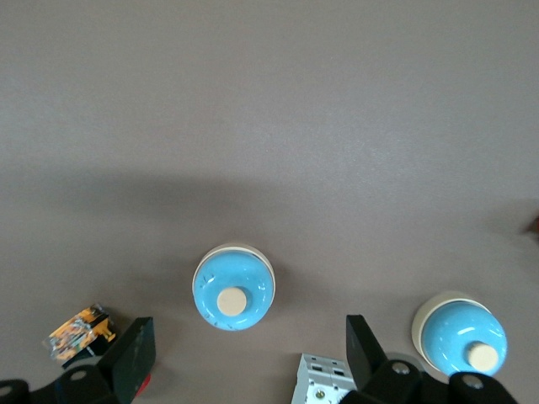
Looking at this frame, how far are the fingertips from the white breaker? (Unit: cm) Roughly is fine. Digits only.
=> 11
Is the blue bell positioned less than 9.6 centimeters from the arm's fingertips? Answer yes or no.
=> yes
